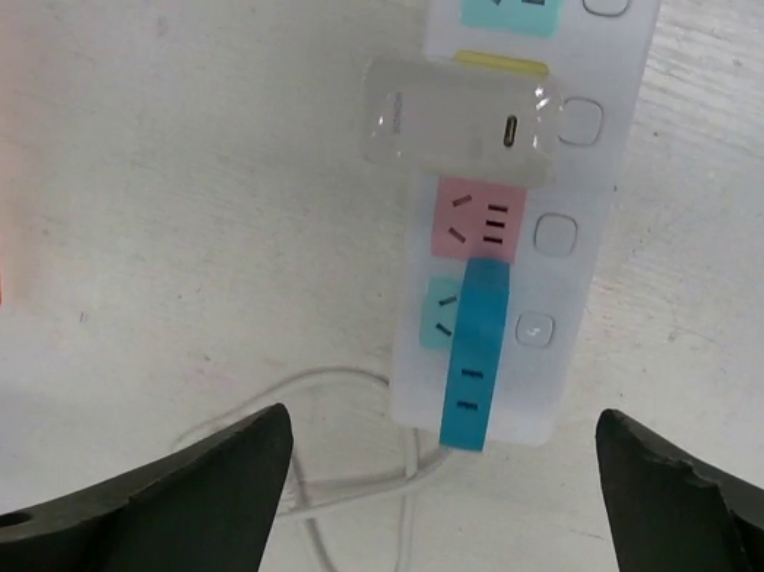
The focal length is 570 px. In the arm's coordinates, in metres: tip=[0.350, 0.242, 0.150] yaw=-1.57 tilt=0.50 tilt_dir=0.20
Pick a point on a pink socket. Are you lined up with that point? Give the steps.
Pink socket: pixel (474, 222)
Going straight down, the gripper lands at: (462, 357)
Offset right in the picture ≈ -0.002 m
Offset up in the picture ≈ 0.035 m
Picture right, in the arm's axes = (cos(yaw), sin(yaw)) = (cos(-1.57), sin(-1.57)) = (0.001, -1.000)
Picture up, in the arm's axes = (-sin(yaw), cos(yaw)) = (1.000, 0.001)
Move = offset right × picture right + offset up × picture up = -0.002 × (0.001, -1.000) + 0.035 × (1.000, 0.001) = (0.035, 0.002) m
Target = tip + move = (0.350, 0.242) + (0.035, 0.002) = (0.385, 0.244) m
Length of the move = √(0.035² + 0.002²) = 0.035 m
Lined up (within 0.02 m)? 0.035 ≥ 0.02, so no
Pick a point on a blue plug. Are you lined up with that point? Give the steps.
Blue plug: pixel (474, 350)
Going straight down, the gripper lands at: (462, 357)
Offset right in the picture ≈ 0.004 m
Offset up in the picture ≈ 0.002 m
Picture right, in the arm's axes = (cos(yaw), sin(yaw)) = (cos(-1.57), sin(-1.57)) = (0.001, -1.000)
Picture up, in the arm's axes = (-sin(yaw), cos(yaw)) = (1.000, 0.001)
Move = offset right × picture right + offset up × picture up = 0.004 × (0.001, -1.000) + 0.002 × (1.000, 0.001) = (0.002, -0.004) m
Target = tip + move = (0.350, 0.242) + (0.002, -0.004) = (0.352, 0.238) m
Length of the move = √(0.002² + (-0.004)²) = 0.004 m
Lined up (within 0.02 m)? 0.004 < 0.02, so yes
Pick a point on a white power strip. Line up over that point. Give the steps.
White power strip: pixel (590, 175)
Going straight down, the gripper lands at: (462, 357)
Offset right in the picture ≈ 0.042 m
Offset up in the picture ≈ 0.054 m
Picture right, in the arm's axes = (cos(yaw), sin(yaw)) = (cos(-1.57), sin(-1.57)) = (0.001, -1.000)
Picture up, in the arm's axes = (-sin(yaw), cos(yaw)) = (1.000, 0.001)
Move = offset right × picture right + offset up × picture up = 0.042 × (0.001, -1.000) + 0.054 × (1.000, 0.001) = (0.054, -0.042) m
Target = tip + move = (0.350, 0.242) + (0.054, -0.042) = (0.404, 0.200) m
Length of the move = √(0.054² + (-0.042)²) = 0.068 m
Lined up to begin with (within 0.02 m)? 0.068 ≥ 0.02, so no
